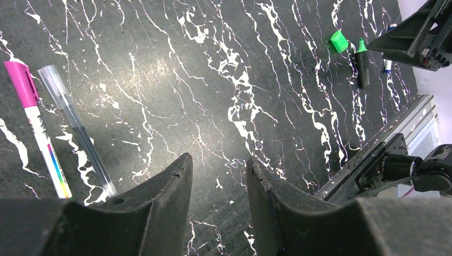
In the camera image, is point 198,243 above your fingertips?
no
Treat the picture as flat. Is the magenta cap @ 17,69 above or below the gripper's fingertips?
above
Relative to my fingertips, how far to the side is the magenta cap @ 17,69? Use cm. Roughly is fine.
left 18 cm
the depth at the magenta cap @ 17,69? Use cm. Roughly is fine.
20 cm
